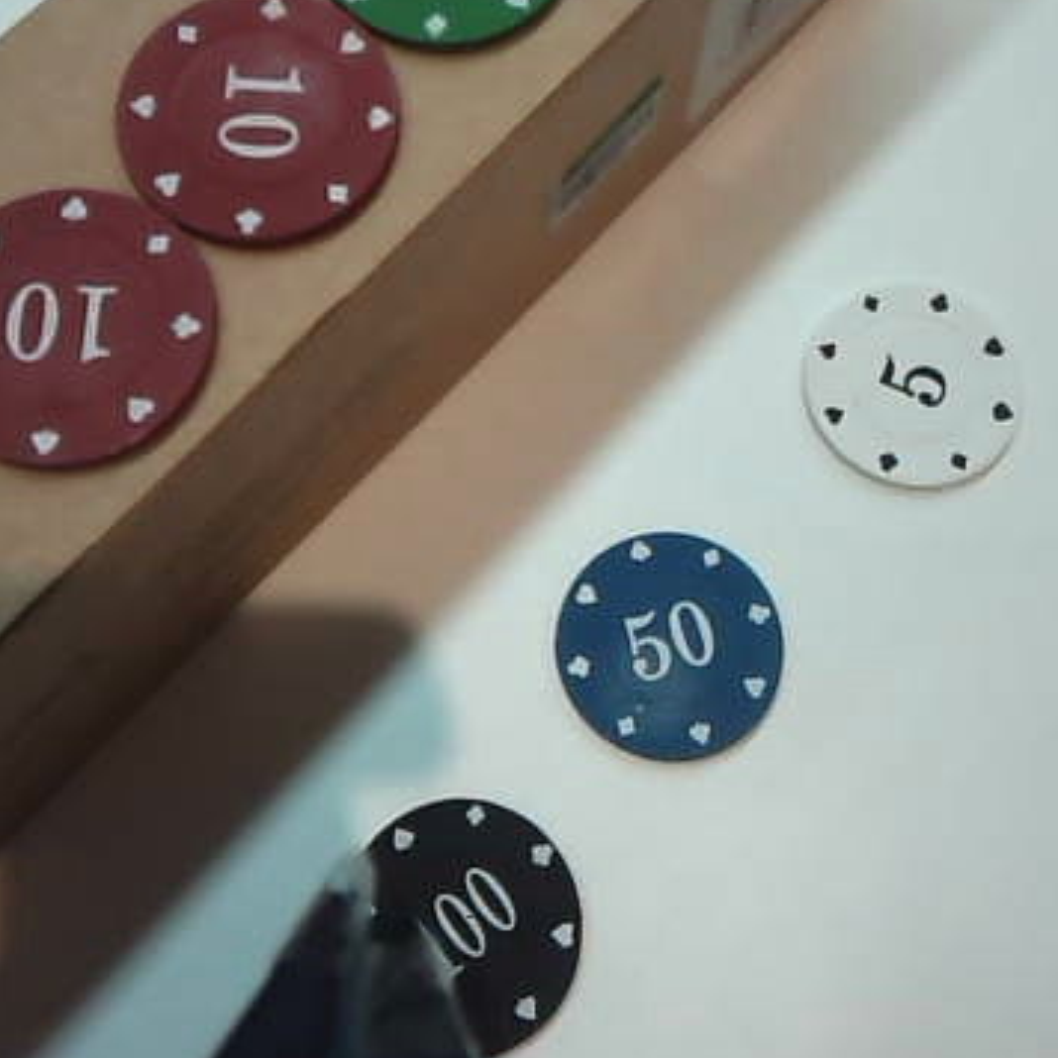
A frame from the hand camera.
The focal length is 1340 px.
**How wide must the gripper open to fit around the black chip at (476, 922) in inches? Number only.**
1

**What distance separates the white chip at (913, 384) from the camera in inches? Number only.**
10

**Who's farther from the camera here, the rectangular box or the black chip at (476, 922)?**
black chip

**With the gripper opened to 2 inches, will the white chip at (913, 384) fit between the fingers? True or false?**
True.

